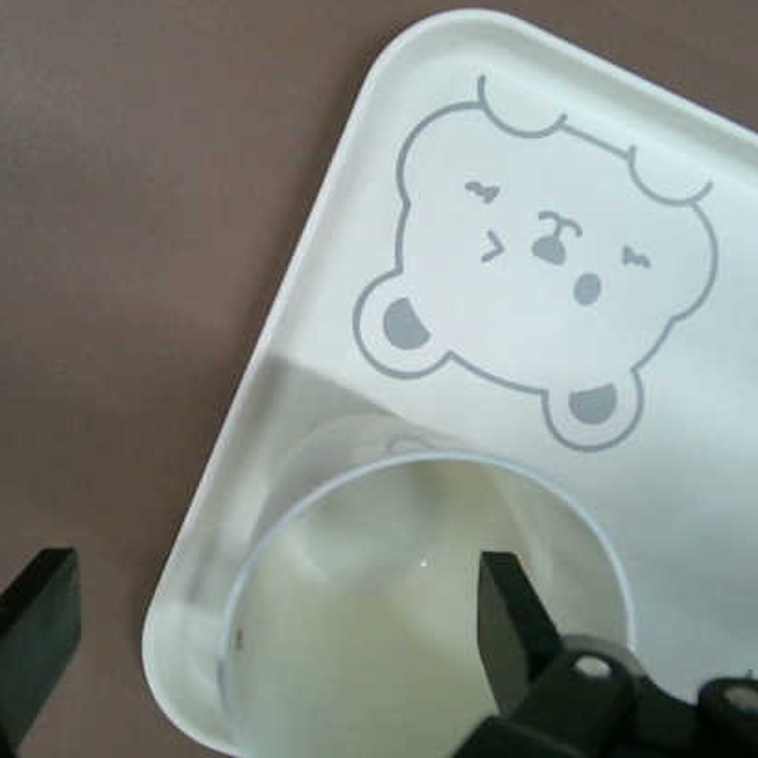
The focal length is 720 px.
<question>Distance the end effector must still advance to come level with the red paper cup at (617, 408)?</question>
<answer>I don't see any red paper cup in this image.</answer>
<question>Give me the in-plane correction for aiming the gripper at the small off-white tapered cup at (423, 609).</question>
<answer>Go 3.8 centimetres to the right and 2.1 centimetres down.</answer>
